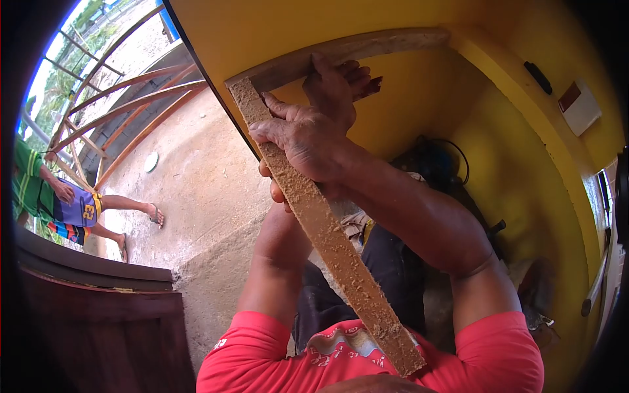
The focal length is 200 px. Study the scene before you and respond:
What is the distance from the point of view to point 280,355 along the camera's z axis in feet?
0.569

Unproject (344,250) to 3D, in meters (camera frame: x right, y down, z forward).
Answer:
(0.019, 0.042, 0.156)

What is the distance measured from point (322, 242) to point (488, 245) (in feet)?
0.675

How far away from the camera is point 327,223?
0.532 ft

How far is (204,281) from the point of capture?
0.783 meters

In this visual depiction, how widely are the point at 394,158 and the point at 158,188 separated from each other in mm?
1512

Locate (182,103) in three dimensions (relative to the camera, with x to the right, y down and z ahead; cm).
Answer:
(-102.0, -69.3, 111.3)

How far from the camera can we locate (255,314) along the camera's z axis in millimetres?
194

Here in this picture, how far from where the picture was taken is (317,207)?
0.542 ft

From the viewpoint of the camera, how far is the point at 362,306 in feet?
0.475

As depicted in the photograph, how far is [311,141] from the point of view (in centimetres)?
15.2

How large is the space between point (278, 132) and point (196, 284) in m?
0.956

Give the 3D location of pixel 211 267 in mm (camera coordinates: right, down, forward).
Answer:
(-513, 332, 814)

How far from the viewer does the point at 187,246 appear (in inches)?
35.79

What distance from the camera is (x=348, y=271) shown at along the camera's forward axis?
0.152 m
